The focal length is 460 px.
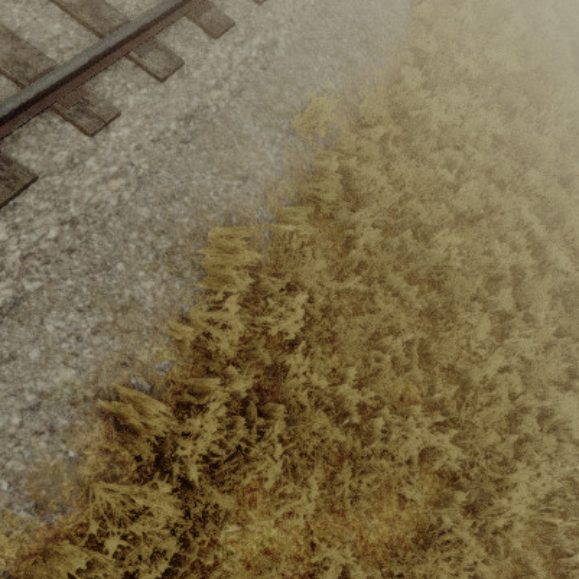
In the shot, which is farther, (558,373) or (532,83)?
(532,83)

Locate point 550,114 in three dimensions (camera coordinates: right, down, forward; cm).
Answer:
(512, -337, 909)

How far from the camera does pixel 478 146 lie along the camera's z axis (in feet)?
25.6

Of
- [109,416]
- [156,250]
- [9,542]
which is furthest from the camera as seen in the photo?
[156,250]

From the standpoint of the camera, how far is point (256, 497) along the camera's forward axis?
166 inches

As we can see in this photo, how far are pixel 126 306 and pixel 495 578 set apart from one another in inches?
190

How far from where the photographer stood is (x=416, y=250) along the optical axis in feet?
20.3

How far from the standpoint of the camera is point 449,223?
22.3 feet

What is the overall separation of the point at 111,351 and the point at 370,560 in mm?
3175

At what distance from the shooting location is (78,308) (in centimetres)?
381

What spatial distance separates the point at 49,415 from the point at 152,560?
1.41 m

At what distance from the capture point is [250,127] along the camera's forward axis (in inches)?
214

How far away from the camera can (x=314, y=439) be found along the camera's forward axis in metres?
4.19

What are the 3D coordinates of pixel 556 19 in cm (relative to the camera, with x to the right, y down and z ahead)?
(623, -623, 1099)

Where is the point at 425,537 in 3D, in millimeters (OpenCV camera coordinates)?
(1435, 2627, 4635)

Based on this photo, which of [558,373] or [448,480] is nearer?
[448,480]

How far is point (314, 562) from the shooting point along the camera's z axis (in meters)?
3.76

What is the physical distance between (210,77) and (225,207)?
1.60 meters

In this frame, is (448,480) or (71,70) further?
(448,480)

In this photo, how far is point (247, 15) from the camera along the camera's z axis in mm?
6033

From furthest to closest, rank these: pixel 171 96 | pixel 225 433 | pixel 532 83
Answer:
pixel 532 83
pixel 171 96
pixel 225 433

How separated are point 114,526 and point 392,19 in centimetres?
821

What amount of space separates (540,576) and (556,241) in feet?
16.4
